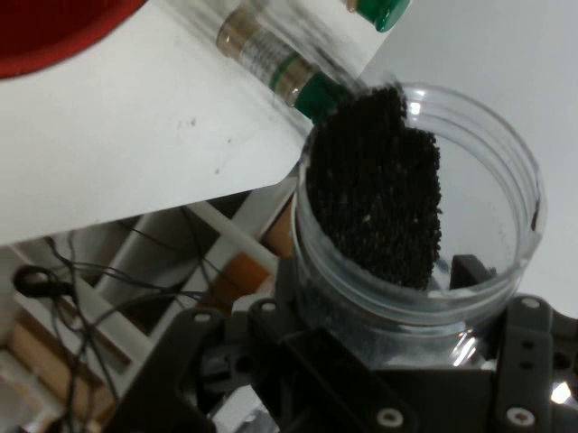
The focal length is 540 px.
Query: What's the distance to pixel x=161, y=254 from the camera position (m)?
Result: 1.419
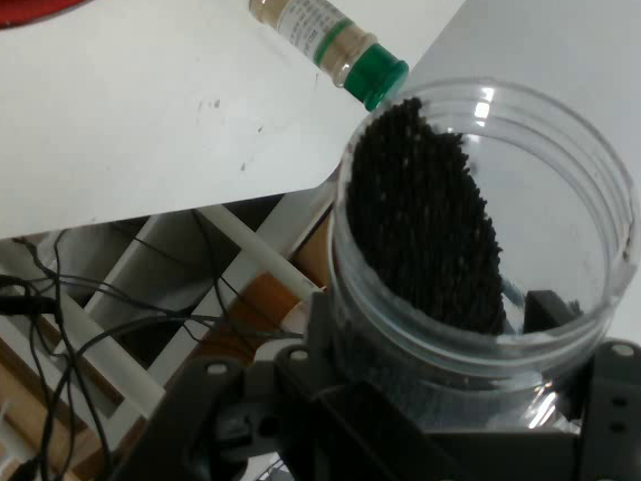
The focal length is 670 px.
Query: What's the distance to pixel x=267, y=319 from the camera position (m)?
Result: 1.297
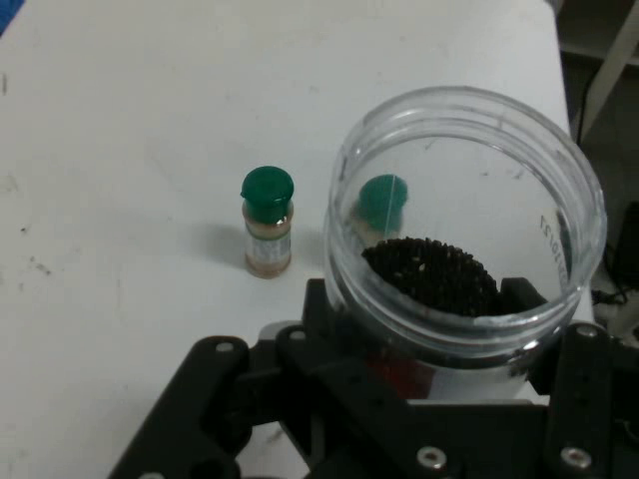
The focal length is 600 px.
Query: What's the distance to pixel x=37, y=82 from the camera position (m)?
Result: 0.602
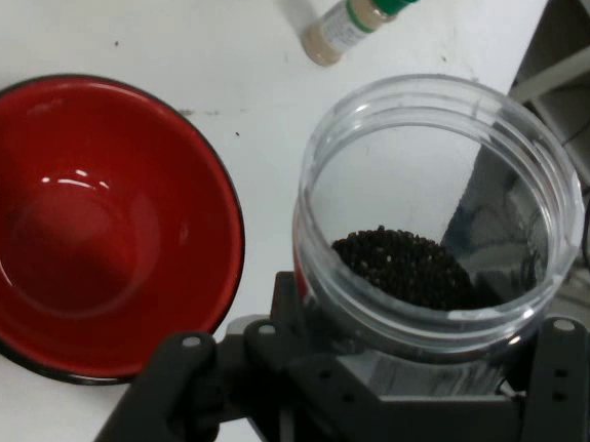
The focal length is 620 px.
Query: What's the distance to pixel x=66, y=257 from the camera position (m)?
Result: 0.342
